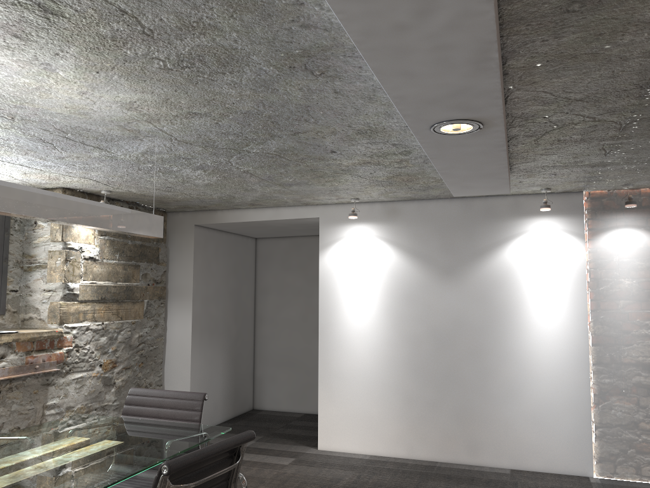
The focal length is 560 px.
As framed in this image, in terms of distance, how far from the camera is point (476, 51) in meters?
1.56

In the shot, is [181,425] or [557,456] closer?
[181,425]

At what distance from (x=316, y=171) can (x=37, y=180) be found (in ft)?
6.68

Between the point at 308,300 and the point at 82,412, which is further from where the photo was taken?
the point at 308,300

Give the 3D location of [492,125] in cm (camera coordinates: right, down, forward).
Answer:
(67, -47, 223)

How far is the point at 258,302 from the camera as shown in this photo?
669cm

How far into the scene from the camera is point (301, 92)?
2.26m

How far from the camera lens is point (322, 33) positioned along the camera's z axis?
1755 millimetres

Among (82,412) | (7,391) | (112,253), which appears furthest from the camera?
(112,253)

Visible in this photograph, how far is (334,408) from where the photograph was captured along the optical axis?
16.0ft

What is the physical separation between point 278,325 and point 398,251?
7.55 ft

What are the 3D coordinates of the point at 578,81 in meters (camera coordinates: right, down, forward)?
(0.96, -0.61, 2.12)

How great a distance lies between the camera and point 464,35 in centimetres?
146

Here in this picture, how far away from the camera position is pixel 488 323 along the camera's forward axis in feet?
14.8

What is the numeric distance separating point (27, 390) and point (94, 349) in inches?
26.7

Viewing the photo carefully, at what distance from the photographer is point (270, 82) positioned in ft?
7.10

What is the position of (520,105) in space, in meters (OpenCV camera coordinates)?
(0.84, -0.59, 2.41)

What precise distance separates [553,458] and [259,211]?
126 inches

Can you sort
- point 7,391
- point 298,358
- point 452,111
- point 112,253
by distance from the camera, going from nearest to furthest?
point 452,111 → point 7,391 → point 112,253 → point 298,358

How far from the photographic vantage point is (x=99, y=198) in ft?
15.3

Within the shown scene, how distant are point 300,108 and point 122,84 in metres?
0.74

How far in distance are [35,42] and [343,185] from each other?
102 inches

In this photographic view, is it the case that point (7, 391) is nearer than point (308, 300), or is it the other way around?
point (7, 391)
